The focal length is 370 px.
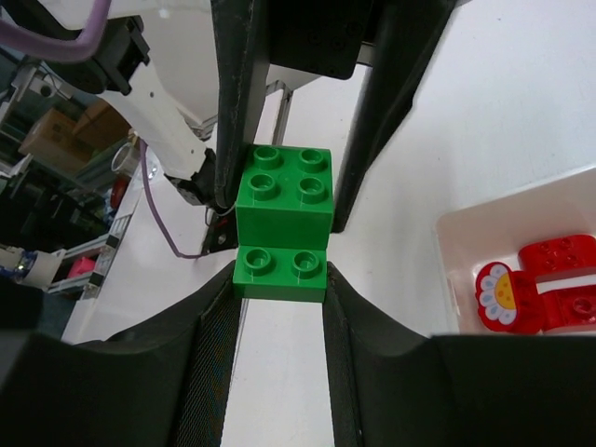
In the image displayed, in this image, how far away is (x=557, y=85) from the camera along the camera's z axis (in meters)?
0.420

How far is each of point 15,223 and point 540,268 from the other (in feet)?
7.444

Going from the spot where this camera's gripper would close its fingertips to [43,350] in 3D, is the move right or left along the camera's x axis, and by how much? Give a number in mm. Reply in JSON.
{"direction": "left", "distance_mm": 20}

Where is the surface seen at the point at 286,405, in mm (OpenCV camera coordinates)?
(-14, 213, 437)

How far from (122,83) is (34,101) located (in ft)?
16.959

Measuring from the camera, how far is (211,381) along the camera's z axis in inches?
3.68

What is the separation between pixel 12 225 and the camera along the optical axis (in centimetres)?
183.6

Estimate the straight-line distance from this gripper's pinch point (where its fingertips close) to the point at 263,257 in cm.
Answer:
2.2

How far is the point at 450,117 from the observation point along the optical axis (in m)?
0.493

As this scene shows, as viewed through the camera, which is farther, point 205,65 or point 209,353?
point 205,65

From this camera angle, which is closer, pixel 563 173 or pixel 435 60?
pixel 563 173

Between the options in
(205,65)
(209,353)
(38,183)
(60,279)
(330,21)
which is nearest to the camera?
(209,353)

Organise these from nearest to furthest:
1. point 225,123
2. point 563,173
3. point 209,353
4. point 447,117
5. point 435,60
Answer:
point 209,353 → point 225,123 → point 563,173 → point 447,117 → point 435,60

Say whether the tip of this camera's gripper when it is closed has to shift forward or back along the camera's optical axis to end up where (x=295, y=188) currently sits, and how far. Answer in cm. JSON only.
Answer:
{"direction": "back", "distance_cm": 2.4}

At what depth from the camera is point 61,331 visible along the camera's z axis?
0.974 m

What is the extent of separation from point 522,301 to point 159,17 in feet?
2.676

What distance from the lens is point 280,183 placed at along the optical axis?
0.414 feet

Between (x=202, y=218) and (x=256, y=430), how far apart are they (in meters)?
0.442

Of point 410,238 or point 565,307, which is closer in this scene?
point 565,307

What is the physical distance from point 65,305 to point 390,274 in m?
0.970

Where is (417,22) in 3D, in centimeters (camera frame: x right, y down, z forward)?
(3.5, -6.1, 10.7)

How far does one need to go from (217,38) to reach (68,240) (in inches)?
93.78

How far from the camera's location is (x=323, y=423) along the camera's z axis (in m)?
0.398

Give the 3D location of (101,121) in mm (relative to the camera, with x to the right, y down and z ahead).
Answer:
(-2208, -1203, 4048)

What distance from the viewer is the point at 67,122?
4395 mm

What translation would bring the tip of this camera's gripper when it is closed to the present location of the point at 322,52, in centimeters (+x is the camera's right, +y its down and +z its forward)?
(1.7, -9.4, 1.0)

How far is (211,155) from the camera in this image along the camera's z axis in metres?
0.598
